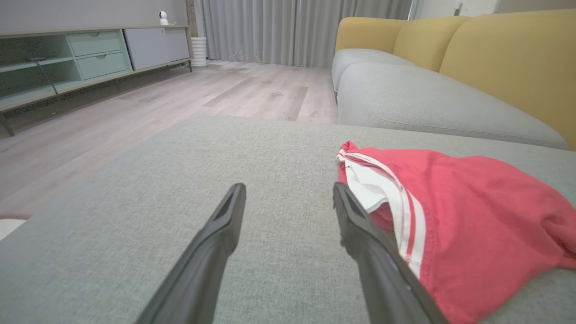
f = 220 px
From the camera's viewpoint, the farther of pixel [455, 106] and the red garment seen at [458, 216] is pixel [455, 106].
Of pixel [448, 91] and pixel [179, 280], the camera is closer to pixel [179, 280].
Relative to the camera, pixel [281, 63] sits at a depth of 3.42 meters.
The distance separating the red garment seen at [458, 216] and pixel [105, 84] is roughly 2.62 meters.
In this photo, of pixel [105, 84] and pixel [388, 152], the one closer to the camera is pixel [388, 152].
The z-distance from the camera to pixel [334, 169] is 0.27 meters.
